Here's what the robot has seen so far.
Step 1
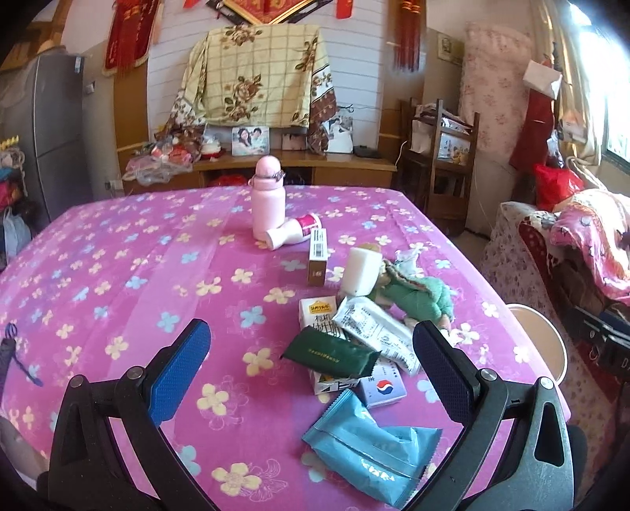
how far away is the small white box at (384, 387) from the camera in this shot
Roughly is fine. The estimated depth of the small white box at (384, 387) from the camera is 220 mm.
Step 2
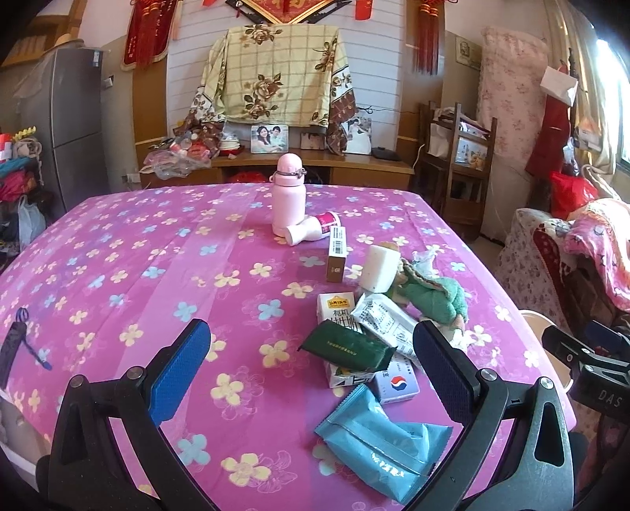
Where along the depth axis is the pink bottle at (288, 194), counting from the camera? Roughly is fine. The camera is separated from the pink bottle at (288, 194) by 445 mm.
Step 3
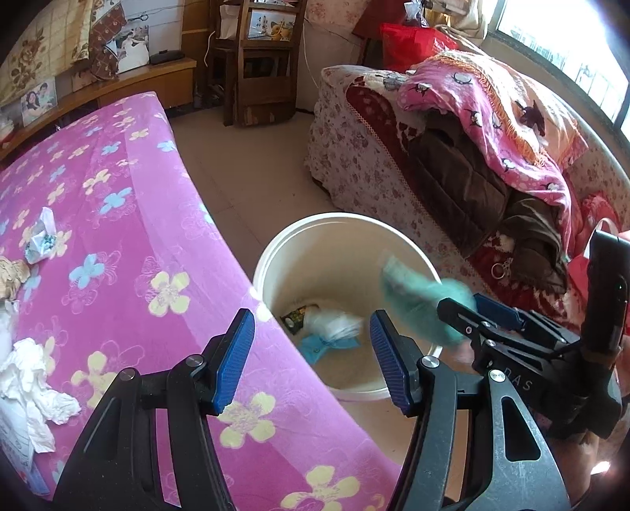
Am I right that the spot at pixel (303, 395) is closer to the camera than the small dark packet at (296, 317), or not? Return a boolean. True
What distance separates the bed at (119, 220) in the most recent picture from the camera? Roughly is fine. Along the camera's viewing axis, the bed at (119, 220) in the most recent picture is 183 mm out.
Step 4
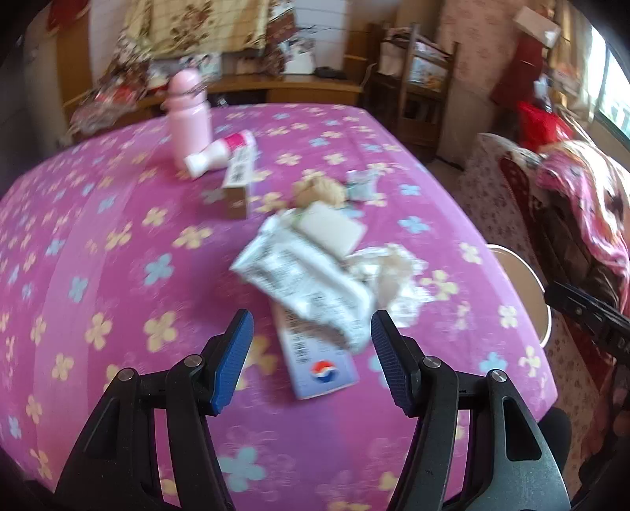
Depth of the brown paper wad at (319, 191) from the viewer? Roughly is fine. From where the picture was taken, the brown paper wad at (319, 191) is about 268 mm away.
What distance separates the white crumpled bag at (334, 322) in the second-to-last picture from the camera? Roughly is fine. The distance between the lens and the white crumpled bag at (334, 322) in the second-to-last picture is 476 mm.
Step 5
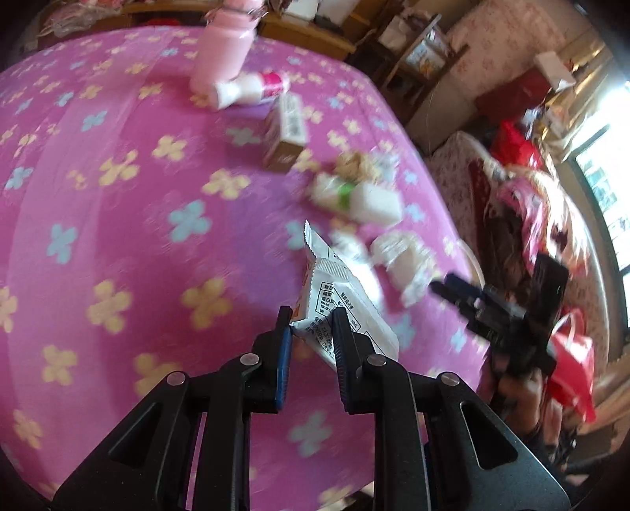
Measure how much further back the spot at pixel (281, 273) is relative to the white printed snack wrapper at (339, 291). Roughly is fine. In this image, the spot at pixel (281, 273) is behind the white printed snack wrapper at (339, 291) by roughly 80 mm.
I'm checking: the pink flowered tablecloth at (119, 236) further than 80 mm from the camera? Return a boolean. True
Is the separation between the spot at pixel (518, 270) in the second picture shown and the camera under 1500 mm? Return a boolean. True
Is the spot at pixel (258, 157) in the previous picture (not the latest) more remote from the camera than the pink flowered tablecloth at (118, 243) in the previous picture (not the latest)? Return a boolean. True
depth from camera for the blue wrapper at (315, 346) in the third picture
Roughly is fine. From the lens, the blue wrapper at (315, 346) in the third picture is about 467 mm away.
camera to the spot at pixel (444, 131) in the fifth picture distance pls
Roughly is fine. From where the picture was taken, the spot at pixel (444, 131) in the fifth picture is about 1396 mm away.
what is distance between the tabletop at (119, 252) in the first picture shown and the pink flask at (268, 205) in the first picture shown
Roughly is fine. In the real scene, the tabletop at (119, 252) in the first picture shown and the pink flask at (268, 205) in the first picture shown are separated by 371 mm, point to point.
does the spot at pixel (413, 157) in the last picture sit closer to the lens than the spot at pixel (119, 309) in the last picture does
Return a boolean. False
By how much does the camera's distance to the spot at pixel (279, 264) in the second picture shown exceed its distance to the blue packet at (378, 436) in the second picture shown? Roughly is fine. Subtracting the depth of the blue packet at (378, 436) in the second picture shown from that of the spot at pixel (279, 264) in the second picture shown gives 252 mm.
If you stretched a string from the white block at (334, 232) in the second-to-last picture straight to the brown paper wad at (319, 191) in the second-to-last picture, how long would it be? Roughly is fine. The distance of the white block at (334, 232) in the second-to-last picture from the brown paper wad at (319, 191) in the second-to-last picture is about 68 mm.
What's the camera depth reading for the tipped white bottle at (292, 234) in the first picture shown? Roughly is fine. The tipped white bottle at (292, 234) in the first picture shown has a depth from the camera of 458 mm.
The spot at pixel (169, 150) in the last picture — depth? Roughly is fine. Seen from the camera, the spot at pixel (169, 150) in the last picture lies at a depth of 203 mm.
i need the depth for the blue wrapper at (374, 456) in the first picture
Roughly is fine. From the look of it, the blue wrapper at (374, 456) in the first picture is 154 mm from the camera.
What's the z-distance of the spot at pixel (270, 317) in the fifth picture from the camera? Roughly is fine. The distance from the camera to the spot at pixel (270, 317) in the fifth picture comes out to 192 mm.
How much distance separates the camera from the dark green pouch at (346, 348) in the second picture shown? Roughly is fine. From where the picture was taken, the dark green pouch at (346, 348) in the second picture shown is about 212 mm away.
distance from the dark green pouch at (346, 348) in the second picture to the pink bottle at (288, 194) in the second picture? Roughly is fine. Measured in 3D, the distance from the dark green pouch at (346, 348) in the second picture to the pink bottle at (288, 194) in the second picture is 317 mm.
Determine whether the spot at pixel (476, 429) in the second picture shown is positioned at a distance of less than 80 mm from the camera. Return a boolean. True
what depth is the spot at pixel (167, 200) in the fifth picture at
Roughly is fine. In camera coordinates, the spot at pixel (167, 200) in the fifth picture has a depth of 185 mm.
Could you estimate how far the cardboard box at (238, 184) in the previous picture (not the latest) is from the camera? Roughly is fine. The camera is separated from the cardboard box at (238, 184) in the previous picture (not the latest) by 247 mm.
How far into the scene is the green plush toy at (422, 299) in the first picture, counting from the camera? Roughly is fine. The green plush toy at (422, 299) in the first picture appears at a camera distance of 275 mm.
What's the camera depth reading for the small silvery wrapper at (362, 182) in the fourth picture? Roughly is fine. The distance from the camera to the small silvery wrapper at (362, 182) in the fourth picture comes out to 312 mm.
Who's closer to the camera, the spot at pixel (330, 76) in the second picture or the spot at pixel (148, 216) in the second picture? In the depth comparison of the spot at pixel (330, 76) in the second picture and the spot at pixel (148, 216) in the second picture, the closer one is the spot at pixel (148, 216) in the second picture.
